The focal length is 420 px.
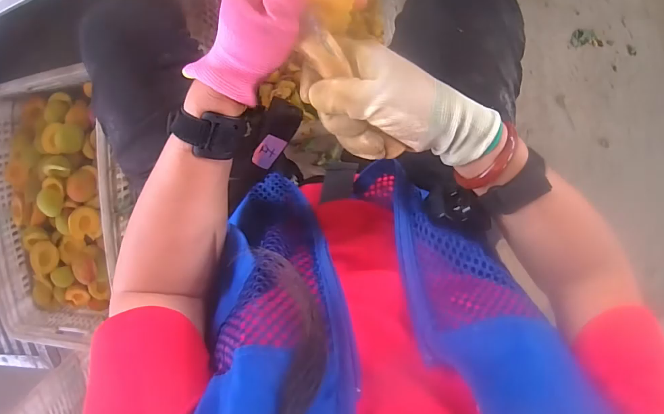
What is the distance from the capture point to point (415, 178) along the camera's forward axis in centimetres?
36.3

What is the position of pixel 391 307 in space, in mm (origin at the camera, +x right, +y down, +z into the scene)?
(42, 71, 286)

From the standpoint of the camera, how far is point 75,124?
0.694 metres

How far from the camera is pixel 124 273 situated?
1.047 ft

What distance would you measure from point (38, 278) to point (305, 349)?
86.0cm

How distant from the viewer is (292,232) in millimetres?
356

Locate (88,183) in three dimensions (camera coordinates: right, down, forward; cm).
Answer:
(-48.5, -5.9, 72.4)

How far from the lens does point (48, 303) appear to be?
779 millimetres

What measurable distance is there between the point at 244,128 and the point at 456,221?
0.193 metres

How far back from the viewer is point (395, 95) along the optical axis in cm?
27.7

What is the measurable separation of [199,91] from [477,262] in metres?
0.247

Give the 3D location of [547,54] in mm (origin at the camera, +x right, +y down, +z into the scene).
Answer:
(491, -371, 830)

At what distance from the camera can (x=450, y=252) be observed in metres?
0.310

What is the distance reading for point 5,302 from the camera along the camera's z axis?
0.694 meters

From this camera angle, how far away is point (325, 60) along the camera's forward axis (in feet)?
0.923

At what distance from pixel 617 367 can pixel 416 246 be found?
0.582 feet

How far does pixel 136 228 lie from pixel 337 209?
0.618 feet
